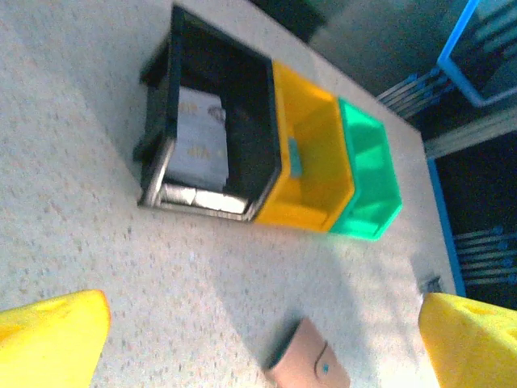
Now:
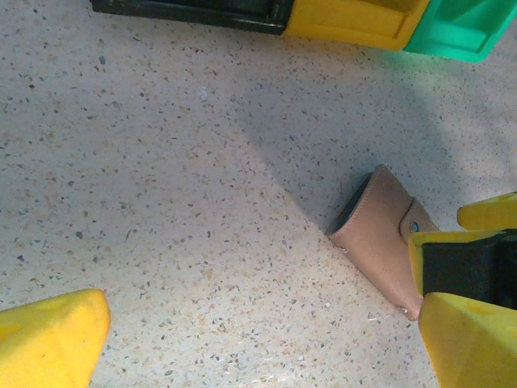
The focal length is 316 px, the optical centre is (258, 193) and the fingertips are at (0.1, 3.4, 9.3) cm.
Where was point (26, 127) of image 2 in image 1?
[69, 278]
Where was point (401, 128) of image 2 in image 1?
[322, 284]
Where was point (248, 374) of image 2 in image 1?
out of view
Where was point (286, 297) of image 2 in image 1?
out of view
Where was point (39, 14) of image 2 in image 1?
[96, 198]
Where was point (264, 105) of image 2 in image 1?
[231, 266]
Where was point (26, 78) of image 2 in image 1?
[77, 243]
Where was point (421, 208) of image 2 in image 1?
[331, 350]
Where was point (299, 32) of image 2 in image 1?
[261, 221]
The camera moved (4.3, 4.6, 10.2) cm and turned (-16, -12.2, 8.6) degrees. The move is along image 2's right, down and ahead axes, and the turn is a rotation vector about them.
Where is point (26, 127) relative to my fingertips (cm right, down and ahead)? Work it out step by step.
In image 1: (69, 278)
Lens distortion: small
Without the rotation = (69, 278) rotated by (16, 12.2, -8.6) degrees = (163, 203)
Disparity in x = 163 - 26 = 137 px
Pixels from centre = 163 - 258 = -95 px
Depth = (focal length * move right - pixels from centre * move ahead) / disparity = (316 * 4.3 - (-95) * 10.2) / 137 = (1358.8 - (-969)) / 137 = 2327.8 / 137 = 17.0 cm
Right of the camera ≈ -12.7 cm
Down from the camera ≈ -3.6 cm
From the fingertips = (right, down, depth) - fingertips = (-12.7, -3.6, 17.0) - (0.1, 3.4, 9.3) = (-12.8, -7.0, 7.7) cm
Would closing now pinch that exact spot? no
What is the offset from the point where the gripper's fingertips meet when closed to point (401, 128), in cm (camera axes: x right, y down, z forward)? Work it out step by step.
In image 1: (322, 284)
Lens distortion: small
Without the rotation = (322, 284) rotated by (16, 12.2, -8.6) degrees = (400, 180)
Disparity in y = 180 - 128 = 52 px
Pixels from centre = 180 - 193 = -13 px
Depth = (focal length * move down - pixels from centre * move ahead) / disparity = (316 * 4.6 - (-13) * 10.2) / 52 = (1453.6 - (-132.6)) / 52 = 1586.2 / 52 = 30.5 cm
Right of the camera ≈ 13.9 cm
Down from the camera ≈ -6.3 cm
From the fingertips = (right, down, depth) - fingertips = (13.9, -6.3, 30.5) - (0.1, 3.4, 9.3) = (13.8, -9.7, 21.2) cm
Would closing now pinch that exact spot? no
